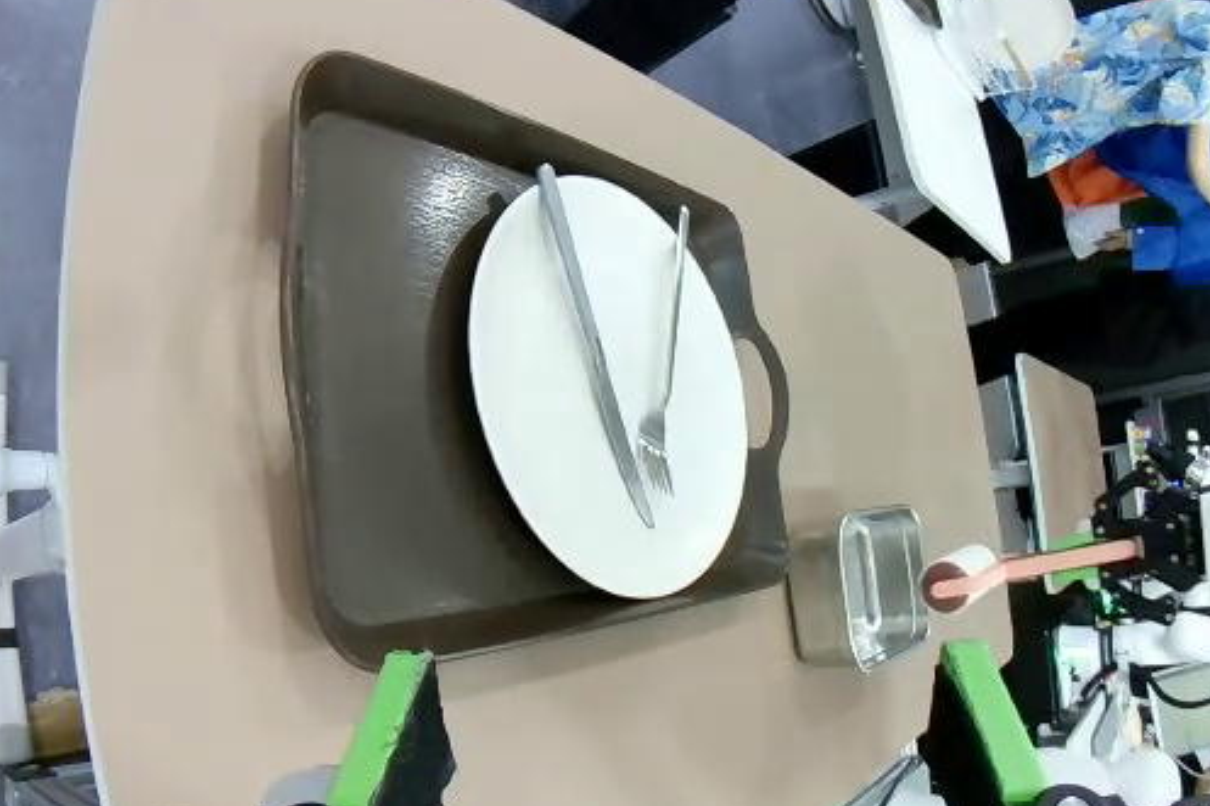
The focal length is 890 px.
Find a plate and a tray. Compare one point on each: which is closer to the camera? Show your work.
Plate: at (544, 434), depth ≈ 46.7 cm
Tray: at (424, 558), depth ≈ 40.7 cm
Compare the depths: 40.7 < 46.7
Answer: tray
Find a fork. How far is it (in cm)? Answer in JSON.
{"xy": [653, 429], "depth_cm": 55.4}
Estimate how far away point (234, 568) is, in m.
0.33
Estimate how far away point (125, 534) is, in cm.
28.9
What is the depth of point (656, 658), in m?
0.54
